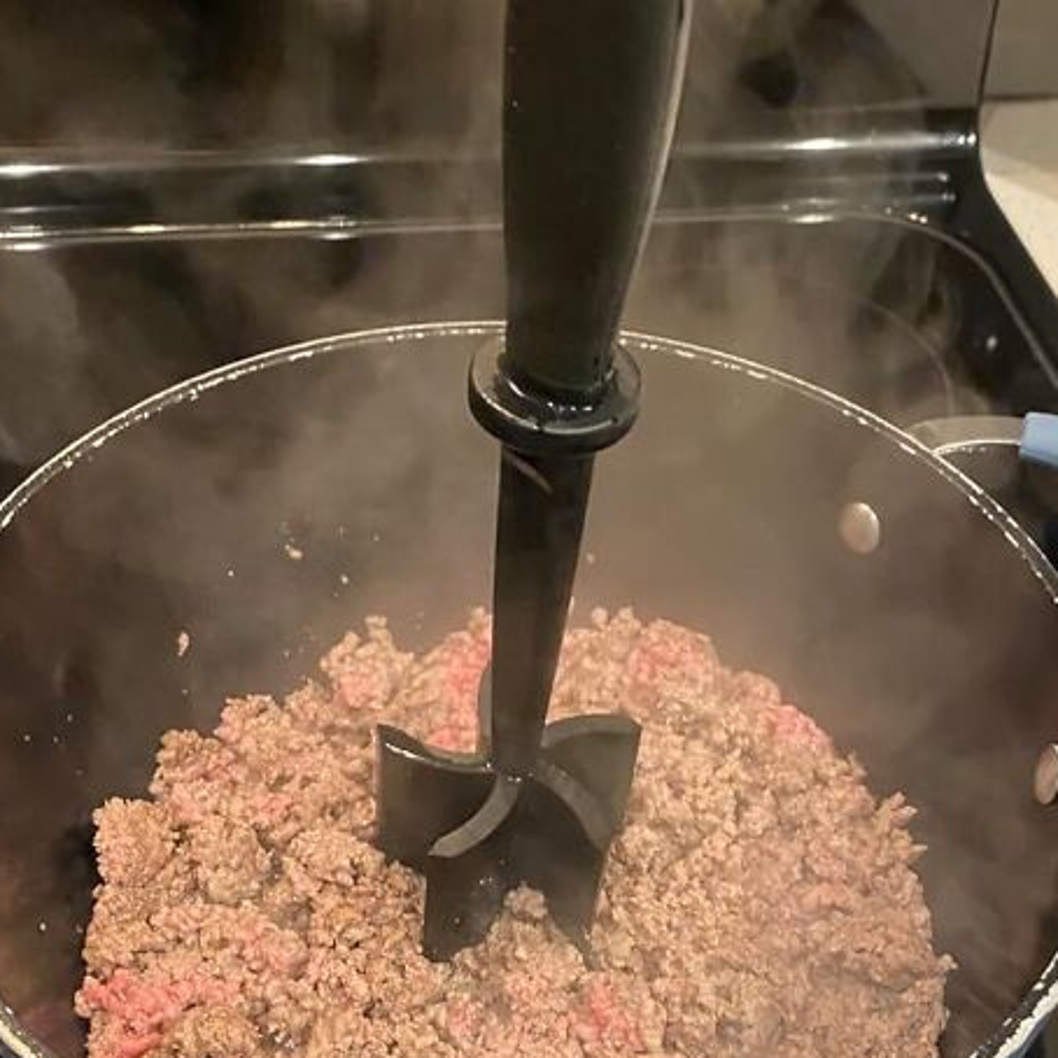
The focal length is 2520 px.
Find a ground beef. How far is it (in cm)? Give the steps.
Location: (525, 1019)
Edge pixels: (92, 949), (930, 942)
Span in the image = √((930 - 92)² + (949 - 942)²) = 838 px
Actual span ≈ 20.2 cm
Distance from the camera = focal length · actual span / span in the image = 2520 · 20.2 / 838 = 60.7 cm
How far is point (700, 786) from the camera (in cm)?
65.0
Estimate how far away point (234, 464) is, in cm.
63.9
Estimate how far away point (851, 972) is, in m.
0.61
